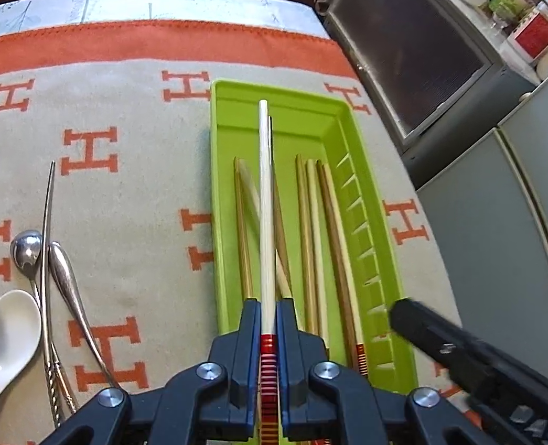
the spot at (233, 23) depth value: 33.2 cm
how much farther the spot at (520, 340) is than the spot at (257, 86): 21.7 cm
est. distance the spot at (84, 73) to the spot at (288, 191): 22.0 cm
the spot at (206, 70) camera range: 28.5 cm
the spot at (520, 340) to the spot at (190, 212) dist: 62.0 cm
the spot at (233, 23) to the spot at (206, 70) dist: 10.3 cm
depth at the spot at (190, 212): 22.2 cm
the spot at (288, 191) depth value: 25.4 cm
